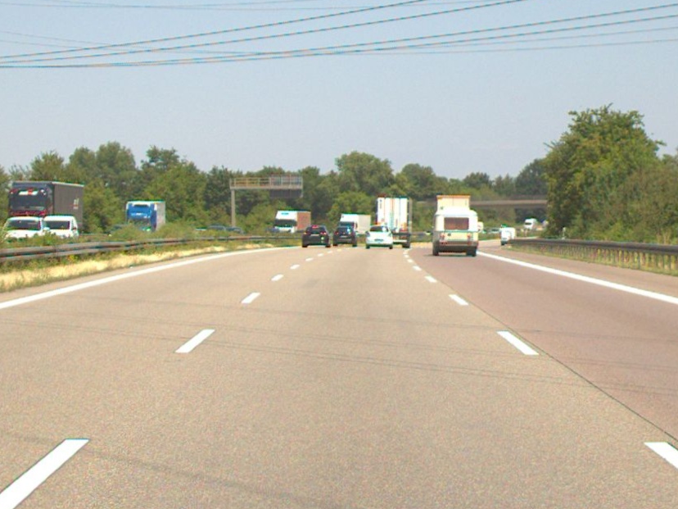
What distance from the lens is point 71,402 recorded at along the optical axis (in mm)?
22726

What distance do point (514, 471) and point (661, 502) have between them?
1.97 meters

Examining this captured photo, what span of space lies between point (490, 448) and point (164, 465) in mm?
2434

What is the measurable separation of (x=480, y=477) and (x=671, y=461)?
1.68 m

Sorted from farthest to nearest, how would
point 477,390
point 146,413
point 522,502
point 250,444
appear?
point 477,390 → point 146,413 → point 250,444 → point 522,502

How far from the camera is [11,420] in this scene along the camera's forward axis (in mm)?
20408

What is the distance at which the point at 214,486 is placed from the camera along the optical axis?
15.9 meters

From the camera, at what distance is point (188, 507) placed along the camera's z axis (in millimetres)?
14696

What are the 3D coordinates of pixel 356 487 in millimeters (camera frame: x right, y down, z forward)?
(100, 1302, 15846)

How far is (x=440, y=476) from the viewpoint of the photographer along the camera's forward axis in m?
16.6

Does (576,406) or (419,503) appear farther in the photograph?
(576,406)

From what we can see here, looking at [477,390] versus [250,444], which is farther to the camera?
[477,390]

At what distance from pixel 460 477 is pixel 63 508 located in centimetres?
297

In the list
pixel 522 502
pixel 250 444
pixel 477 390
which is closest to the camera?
pixel 522 502

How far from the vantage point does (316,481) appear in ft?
52.6

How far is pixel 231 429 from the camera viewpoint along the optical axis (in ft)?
65.0

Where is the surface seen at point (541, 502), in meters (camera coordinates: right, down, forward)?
(1.09, 1.32, 15.02)

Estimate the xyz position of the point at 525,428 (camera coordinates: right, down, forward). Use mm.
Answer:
(1341, 1238, 20171)

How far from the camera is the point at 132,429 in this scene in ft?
64.2

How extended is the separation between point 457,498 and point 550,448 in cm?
329

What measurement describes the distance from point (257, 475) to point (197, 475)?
0.41 m

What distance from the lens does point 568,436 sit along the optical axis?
19591 mm

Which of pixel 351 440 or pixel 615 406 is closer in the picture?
pixel 351 440
